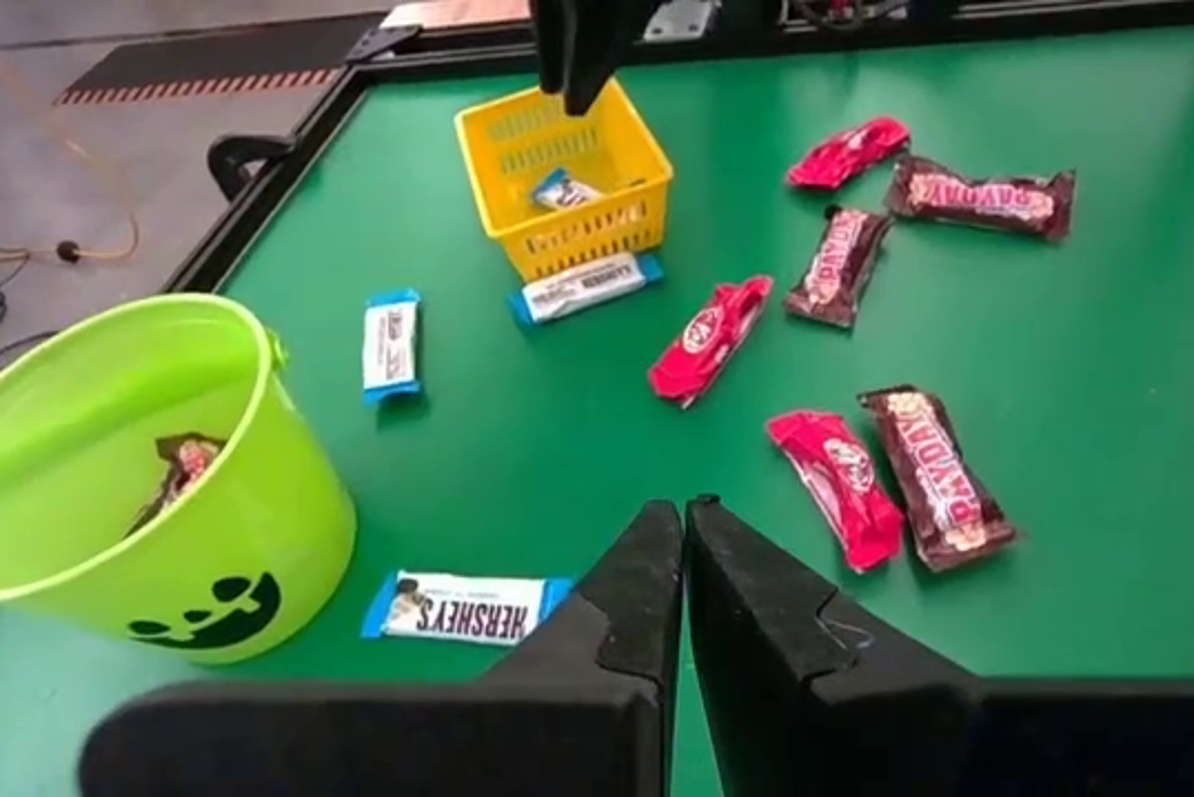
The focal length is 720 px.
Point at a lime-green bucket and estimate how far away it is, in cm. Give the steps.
Location: (41, 471)
Edges: (101, 631), (179, 296)
Span in pixels = sqrt((179 - 101)^2 + (631 - 296)^2) = 344 px
Actual span ≈ 14.4 cm
Depth = focal length * actual span / span in pixels = 720 * 14.4 / 344 = 30.1 cm
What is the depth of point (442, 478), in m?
0.378
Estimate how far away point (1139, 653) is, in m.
0.268
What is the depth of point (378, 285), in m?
0.489
